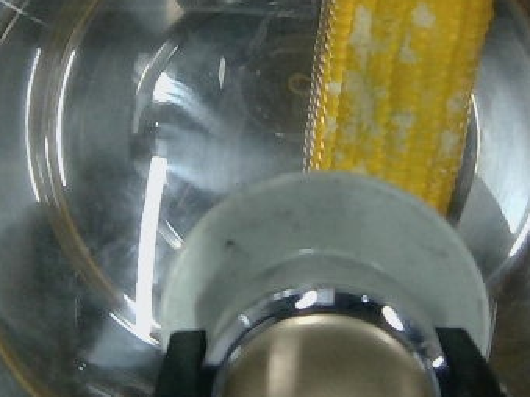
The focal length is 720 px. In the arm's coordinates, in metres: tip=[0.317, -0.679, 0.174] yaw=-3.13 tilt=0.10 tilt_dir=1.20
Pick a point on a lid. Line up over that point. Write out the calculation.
Lid: pixel (99, 57)
Where the gripper would land: (319, 374)
Gap right in the image ≈ -0.077 m
Gap up in the image ≈ 0.057 m
Image right, in the arm's axes = (cos(yaw), sin(yaw)) = (cos(-3.13), sin(-3.13)) = (-1.000, -0.012)
Image up, in the arm's axes = (-sin(yaw), cos(yaw)) = (0.012, -1.000)
Move = gap right · image right + gap up · image up = -0.077 · (-1.000, -0.012) + 0.057 · (0.012, -1.000) = (0.078, -0.056) m
Target = tip + move = (0.317, -0.679) + (0.078, -0.056) = (0.395, -0.735) m
Distance to move = √(0.078² + (-0.056)²) = 0.096 m
Lined up already (within 0.02 m)? 0.096 ≥ 0.02, so no
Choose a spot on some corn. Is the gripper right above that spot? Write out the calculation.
Corn: pixel (408, 10)
Where the gripper would land: (319, 374)
Gap right in the image ≈ 0.029 m
Gap up in the image ≈ 0.076 m
Image right, in the arm's axes = (cos(yaw), sin(yaw)) = (cos(-3.13), sin(-3.13)) = (-1.000, -0.012)
Image up, in the arm's axes = (-sin(yaw), cos(yaw)) = (0.012, -1.000)
Move = gap right · image right + gap up · image up = 0.029 · (-1.000, -0.012) + 0.076 · (0.012, -1.000) = (-0.028, -0.076) m
Target = tip + move = (0.317, -0.679) + (-0.028, -0.076) = (0.289, -0.755) m
Distance to move = √((-0.028)² + (-0.076)²) = 0.081 m
Lined up (within 0.02 m)? 0.081 ≥ 0.02, so no
